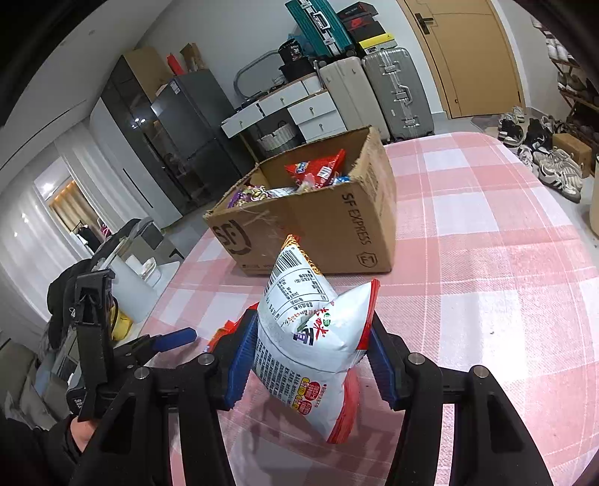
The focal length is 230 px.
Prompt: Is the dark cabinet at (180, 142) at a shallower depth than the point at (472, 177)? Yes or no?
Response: no

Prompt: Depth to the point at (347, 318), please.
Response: 85 mm

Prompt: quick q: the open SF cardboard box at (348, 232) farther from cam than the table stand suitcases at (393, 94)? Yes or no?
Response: no

